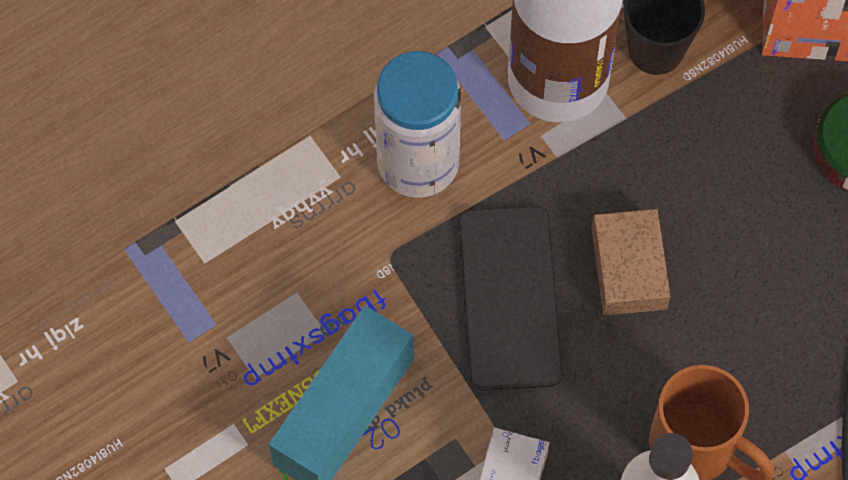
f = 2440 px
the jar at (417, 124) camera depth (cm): 192
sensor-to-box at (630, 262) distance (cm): 200
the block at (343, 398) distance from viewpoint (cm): 193
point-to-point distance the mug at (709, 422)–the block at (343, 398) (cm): 30
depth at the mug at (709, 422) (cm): 198
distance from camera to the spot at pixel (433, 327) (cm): 202
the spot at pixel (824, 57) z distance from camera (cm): 210
